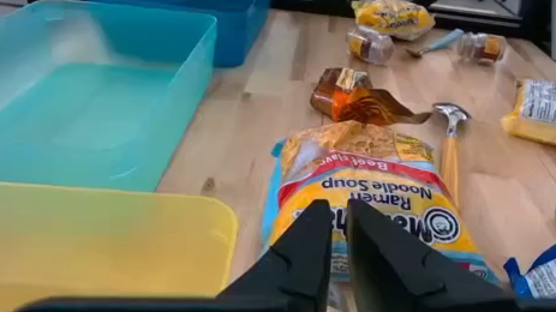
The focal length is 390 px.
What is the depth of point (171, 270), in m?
0.215
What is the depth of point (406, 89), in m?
0.467
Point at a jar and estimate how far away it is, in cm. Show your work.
Location: (482, 47)
Edge pixels: (458, 48), (504, 48)
Size in the image = 504 - 458 = 46 px
True size ≈ 6.2 cm
Distance from the camera = focal length * true size / size in the image = 390 * 6.2 / 46 = 52.6 cm
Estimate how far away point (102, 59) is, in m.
0.432
